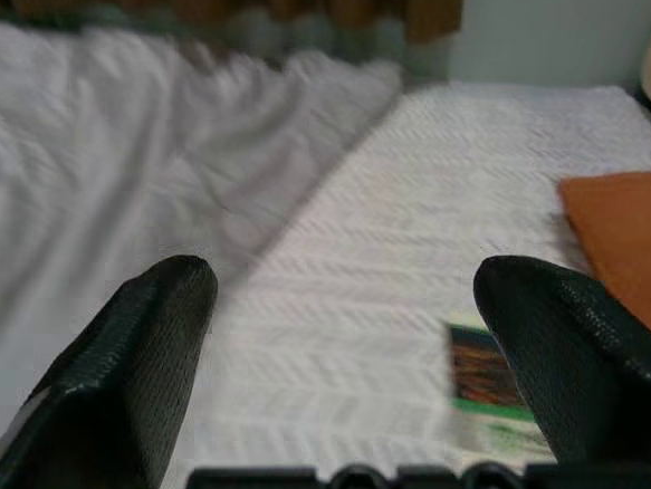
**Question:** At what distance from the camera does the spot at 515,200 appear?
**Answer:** Roughly 608 mm from the viewpoint.

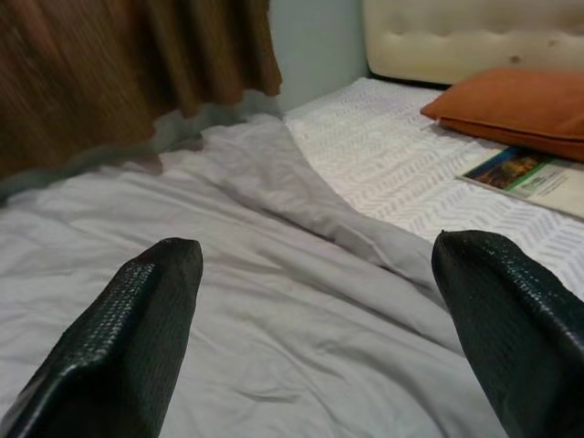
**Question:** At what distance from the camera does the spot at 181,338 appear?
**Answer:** Roughly 86 mm from the viewpoint.

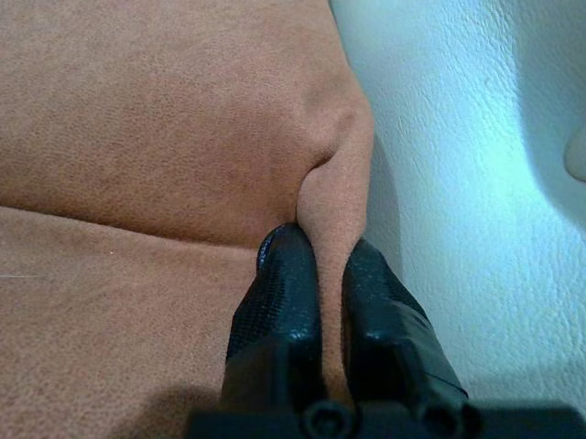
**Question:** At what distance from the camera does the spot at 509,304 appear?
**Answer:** Roughly 116 mm from the viewpoint.

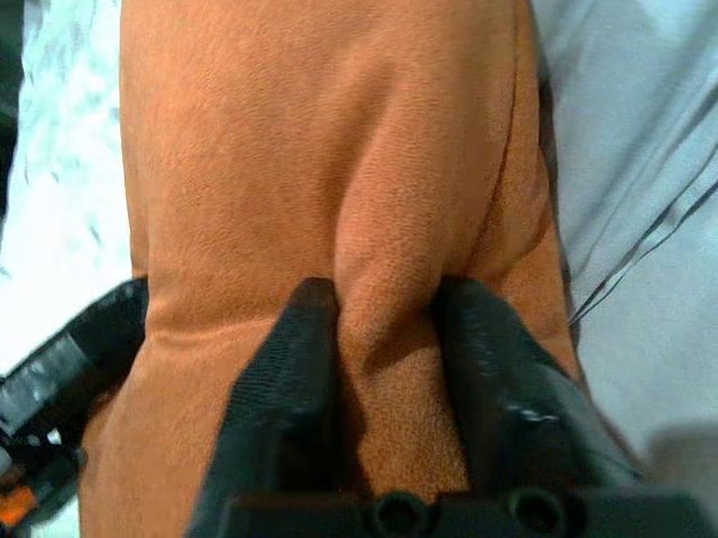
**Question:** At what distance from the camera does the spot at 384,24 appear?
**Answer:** Roughly 98 mm from the viewpoint.

